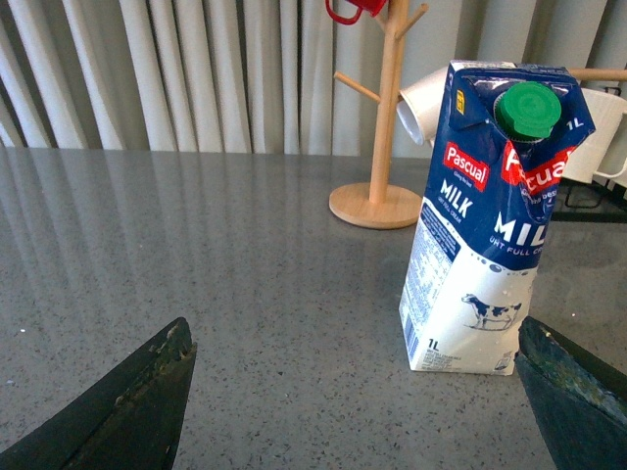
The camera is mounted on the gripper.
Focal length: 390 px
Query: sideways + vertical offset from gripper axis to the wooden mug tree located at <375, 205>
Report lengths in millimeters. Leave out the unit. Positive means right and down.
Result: (72, 142)
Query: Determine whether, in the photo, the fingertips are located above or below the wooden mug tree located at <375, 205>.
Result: below
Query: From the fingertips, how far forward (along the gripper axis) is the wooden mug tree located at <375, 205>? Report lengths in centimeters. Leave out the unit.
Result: 38
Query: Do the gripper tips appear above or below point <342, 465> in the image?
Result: above
